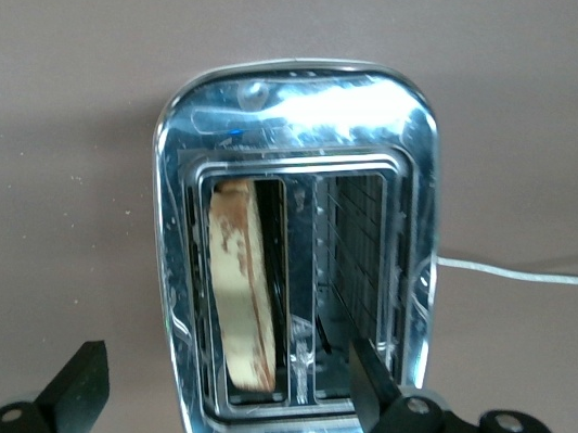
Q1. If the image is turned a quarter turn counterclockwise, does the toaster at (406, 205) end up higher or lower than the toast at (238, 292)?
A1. Higher

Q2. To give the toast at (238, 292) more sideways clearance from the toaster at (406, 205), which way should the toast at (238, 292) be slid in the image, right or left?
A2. Left

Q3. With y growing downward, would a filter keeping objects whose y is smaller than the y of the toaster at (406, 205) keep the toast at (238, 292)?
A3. No

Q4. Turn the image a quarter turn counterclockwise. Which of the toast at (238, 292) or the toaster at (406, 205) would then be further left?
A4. The toaster

